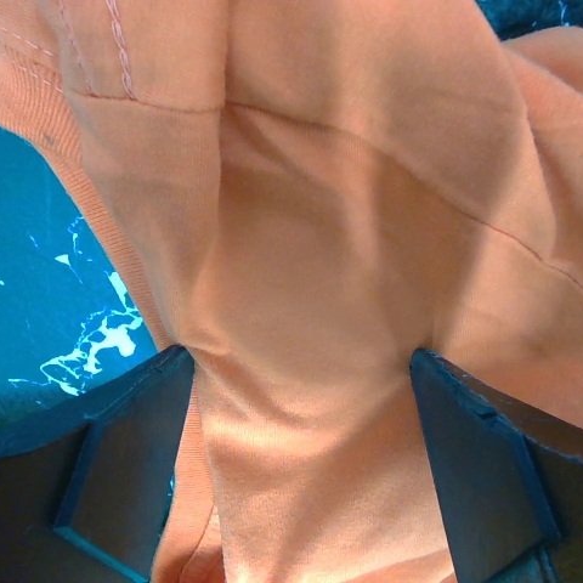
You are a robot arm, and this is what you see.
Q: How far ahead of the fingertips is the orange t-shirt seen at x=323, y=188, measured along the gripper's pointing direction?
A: 0.4 inches
